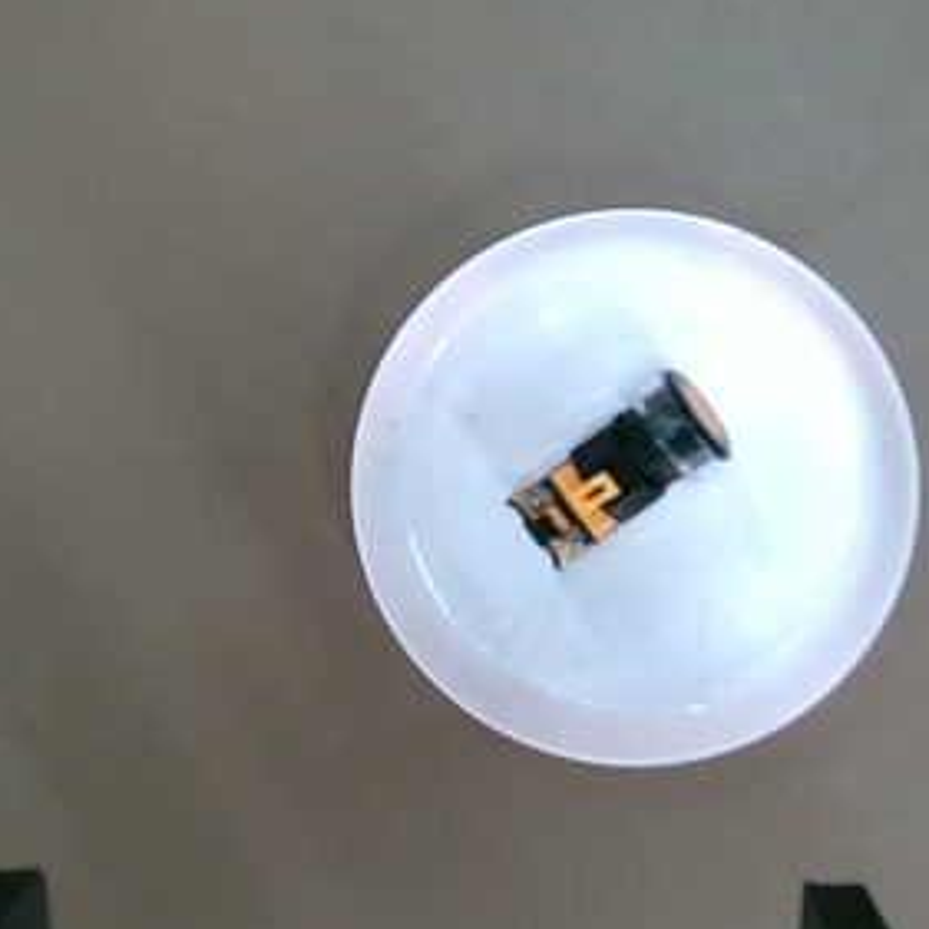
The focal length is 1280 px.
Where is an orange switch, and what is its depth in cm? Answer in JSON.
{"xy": [619, 477], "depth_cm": 39.9}
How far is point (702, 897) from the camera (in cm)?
45.6
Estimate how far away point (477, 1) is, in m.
0.424
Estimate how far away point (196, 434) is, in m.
0.453
